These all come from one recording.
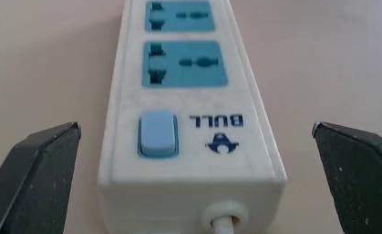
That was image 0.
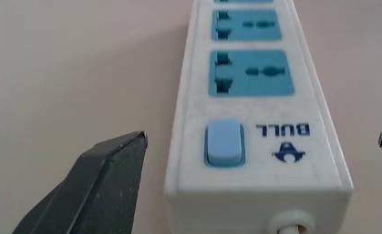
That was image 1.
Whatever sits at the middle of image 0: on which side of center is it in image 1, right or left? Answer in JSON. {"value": "right"}
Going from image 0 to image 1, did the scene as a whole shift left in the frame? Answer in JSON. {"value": "no"}
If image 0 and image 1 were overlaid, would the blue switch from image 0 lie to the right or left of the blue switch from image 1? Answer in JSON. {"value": "left"}
